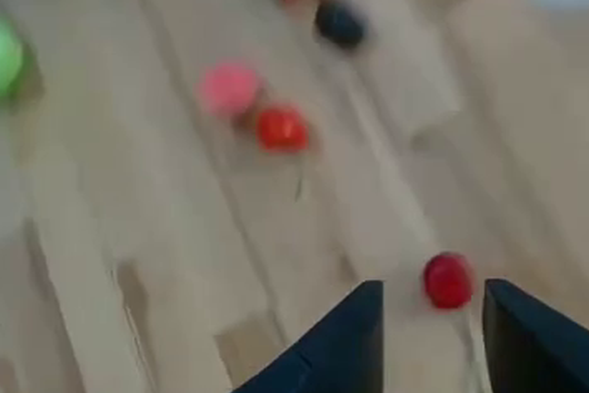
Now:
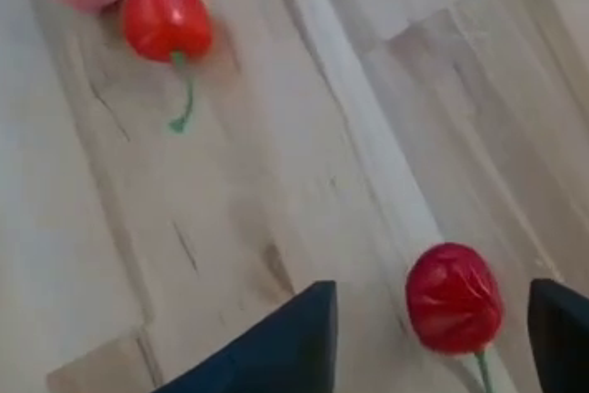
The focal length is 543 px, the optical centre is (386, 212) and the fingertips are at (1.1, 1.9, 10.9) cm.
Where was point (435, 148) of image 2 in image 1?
[436, 201]
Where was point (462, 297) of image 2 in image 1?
[454, 281]
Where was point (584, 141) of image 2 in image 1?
[515, 196]
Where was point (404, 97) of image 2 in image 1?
[419, 173]
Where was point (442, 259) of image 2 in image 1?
[442, 261]
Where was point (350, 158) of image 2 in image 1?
[389, 207]
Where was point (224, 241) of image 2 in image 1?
[316, 256]
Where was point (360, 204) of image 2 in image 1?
[395, 232]
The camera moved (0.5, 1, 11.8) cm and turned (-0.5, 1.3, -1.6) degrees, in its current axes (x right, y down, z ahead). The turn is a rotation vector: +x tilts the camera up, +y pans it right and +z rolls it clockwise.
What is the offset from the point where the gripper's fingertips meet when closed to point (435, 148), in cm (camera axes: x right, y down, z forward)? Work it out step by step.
In image 1: (436, 201)
Lens distortion: small
Corrected for the turn = (436, 201) rotated by (0.5, -1.3, 1.6) degrees = (424, 198)
Shift in y = 198 - 148 = 50 px
Pixels from centre = 198 - 212 = -14 px
Depth = (focal length * move down - pixels from centre * move ahead) / shift = (543 * 1 - (-14) * 11.8) / 50 = (543 - (-165.2)) / 50 = 708.2 / 50 = 14.2 cm
Right of the camera = (x - centre x) * depth / focal length = (435 - 386) * 14.2 / 543 = 1.3 cm
Down from the camera = (y - centre y) * depth / focal length = (148 - 212) * 14.2 / 543 = -1.7 cm
Offset = (right, down, depth) - fingertips = (1.3, -1.7, 14.2) - (1.1, 1.9, 10.9) = (0.2, -3.6, 3.3) cm
Would the fingertips close on that exact spot? no
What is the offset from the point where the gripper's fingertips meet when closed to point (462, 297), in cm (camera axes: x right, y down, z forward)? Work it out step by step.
In image 1: (454, 281)
Lens distortion: small, but the point shifts too little to triangulate reliably
Depth by eye: about 12.5 cm
Right of the camera = (x - centre x) * depth / focal length = (462 - 386) * 12.5 / 543 = 1.7 cm
Down from the camera = (y - centre y) * depth / focal length = (297 - 212) * 12.5 / 543 = 2.0 cm
Offset = (right, down, depth) - fingertips = (1.7, 2.0, 12.5) - (1.1, 1.9, 10.9) = (0.6, 0.1, 1.6) cm
Would the fingertips close on that exact spot? maybe
